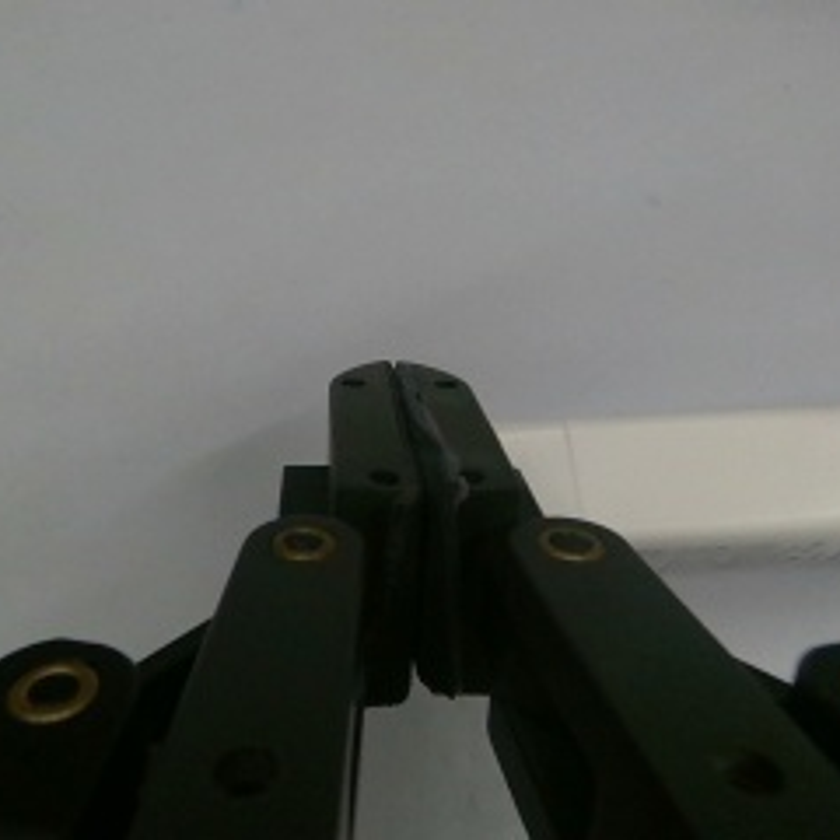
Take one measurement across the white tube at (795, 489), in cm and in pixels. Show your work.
Physical size ≈ 2.1 cm
Edges: (790, 409), (801, 560)
Size in pixels = √((801 - 790)² + (560 - 409)²) = 151 px
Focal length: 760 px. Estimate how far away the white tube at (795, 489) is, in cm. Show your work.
Depth = focal length × physical size / size in pixels = 760 × 2.1 / 151 = 10.6 cm
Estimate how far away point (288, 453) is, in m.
0.132
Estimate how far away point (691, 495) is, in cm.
10.4
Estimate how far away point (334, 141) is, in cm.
16.5
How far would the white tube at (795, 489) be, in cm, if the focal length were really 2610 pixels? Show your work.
Depth = focal length × physical size / size in pixels = 2610 × 2.1 / 151 = 36.3 cm
